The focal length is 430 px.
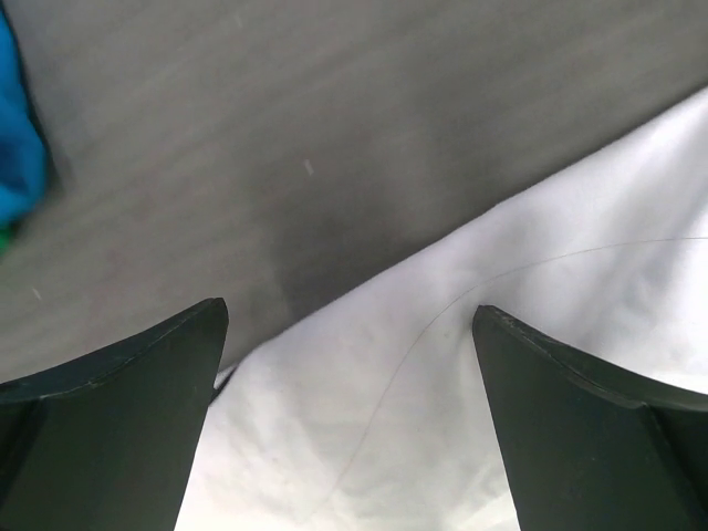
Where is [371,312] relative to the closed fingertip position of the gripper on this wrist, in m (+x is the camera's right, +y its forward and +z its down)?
(0.009, 0.013, 0.000)

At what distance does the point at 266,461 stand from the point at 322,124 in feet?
0.44

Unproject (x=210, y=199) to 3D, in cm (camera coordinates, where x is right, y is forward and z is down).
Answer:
(-6.0, 17.9, -2.7)

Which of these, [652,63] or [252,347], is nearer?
[652,63]

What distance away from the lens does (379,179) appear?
0.16m

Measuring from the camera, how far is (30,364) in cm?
21.4

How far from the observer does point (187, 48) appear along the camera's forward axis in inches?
6.97

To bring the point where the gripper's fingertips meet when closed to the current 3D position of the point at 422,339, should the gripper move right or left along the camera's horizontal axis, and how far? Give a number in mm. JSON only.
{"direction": "right", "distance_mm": 27}

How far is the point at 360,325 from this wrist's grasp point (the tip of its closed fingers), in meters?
0.01

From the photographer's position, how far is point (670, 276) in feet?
0.44

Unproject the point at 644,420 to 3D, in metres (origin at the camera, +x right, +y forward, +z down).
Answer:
(0.043, 0.063, 0.023)

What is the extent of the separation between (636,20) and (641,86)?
20mm

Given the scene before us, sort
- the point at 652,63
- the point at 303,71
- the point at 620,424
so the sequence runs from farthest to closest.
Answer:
the point at 303,71
the point at 652,63
the point at 620,424

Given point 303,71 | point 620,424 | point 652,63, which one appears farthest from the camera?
point 303,71

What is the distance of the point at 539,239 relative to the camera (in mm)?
145

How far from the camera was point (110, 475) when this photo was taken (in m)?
0.08

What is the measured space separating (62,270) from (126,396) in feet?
0.50

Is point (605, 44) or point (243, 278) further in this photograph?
point (243, 278)

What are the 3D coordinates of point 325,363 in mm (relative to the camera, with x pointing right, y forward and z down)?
(-11, 166, 38)

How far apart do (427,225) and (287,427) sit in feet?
0.32

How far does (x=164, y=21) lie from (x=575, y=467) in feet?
0.69

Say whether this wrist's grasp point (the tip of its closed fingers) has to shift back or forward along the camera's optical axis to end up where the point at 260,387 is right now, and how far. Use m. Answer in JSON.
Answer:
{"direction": "forward", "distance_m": 0.023}

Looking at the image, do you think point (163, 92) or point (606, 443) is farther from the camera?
point (163, 92)

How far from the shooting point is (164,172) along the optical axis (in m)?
0.18

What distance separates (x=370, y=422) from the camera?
0.541 feet

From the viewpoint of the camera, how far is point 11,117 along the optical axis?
18.4 centimetres

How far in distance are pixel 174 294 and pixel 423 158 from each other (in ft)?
0.39
